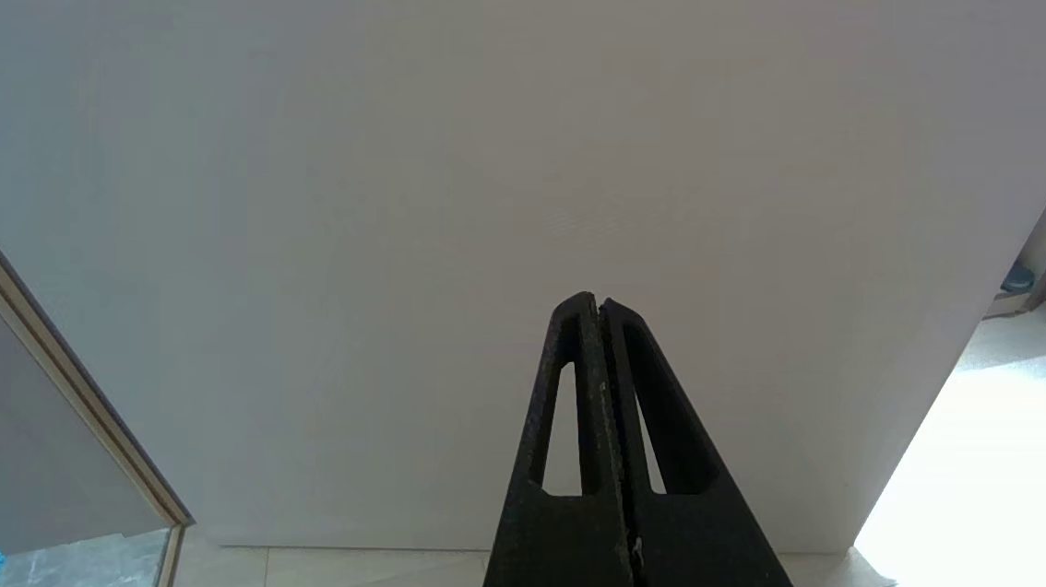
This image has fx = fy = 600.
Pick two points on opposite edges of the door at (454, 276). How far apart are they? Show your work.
Real size ≈ 90.5 cm
Edges: (24, 276), (1002, 276)
Size in the image = 1002 - 24 = 978 px
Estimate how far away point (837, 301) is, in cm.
55.7
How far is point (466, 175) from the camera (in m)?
0.479
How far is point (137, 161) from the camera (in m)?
0.477
